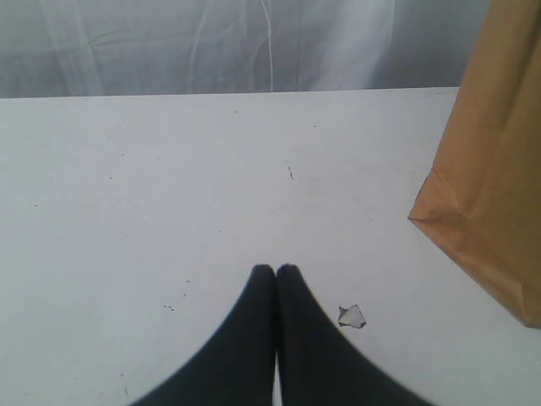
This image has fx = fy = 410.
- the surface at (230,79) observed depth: 75.6 cm
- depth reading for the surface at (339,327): 30.8 cm
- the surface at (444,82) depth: 76.8 cm
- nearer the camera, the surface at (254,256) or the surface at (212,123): the surface at (254,256)
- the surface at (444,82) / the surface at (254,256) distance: 57.7 cm
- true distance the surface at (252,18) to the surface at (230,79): 11.5 cm
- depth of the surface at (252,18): 68.9 cm
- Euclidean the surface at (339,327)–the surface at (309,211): 14.6 cm
